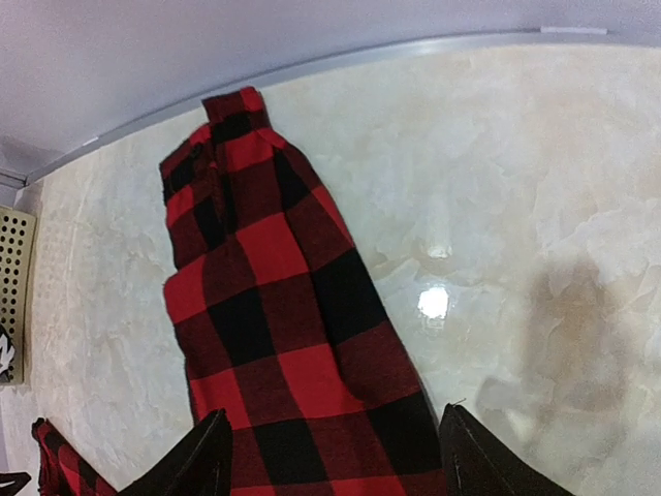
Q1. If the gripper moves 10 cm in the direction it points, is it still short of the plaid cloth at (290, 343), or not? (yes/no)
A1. No.

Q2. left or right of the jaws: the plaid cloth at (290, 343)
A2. left

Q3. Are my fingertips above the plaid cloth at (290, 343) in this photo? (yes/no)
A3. No.

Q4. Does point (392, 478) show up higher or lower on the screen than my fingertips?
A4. Lower.

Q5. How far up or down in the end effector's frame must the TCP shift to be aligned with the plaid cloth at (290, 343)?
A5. Down 2.8 cm.

